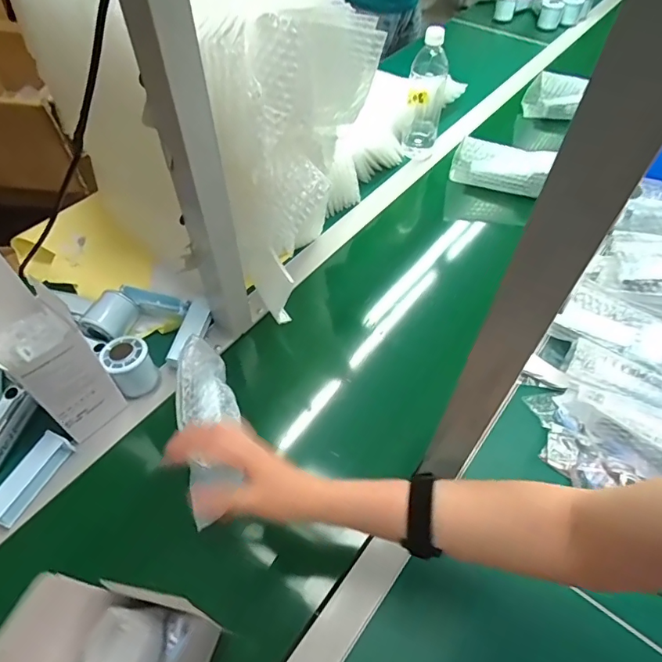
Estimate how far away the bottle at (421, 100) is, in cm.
86.9
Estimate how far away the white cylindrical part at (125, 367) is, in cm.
60.2
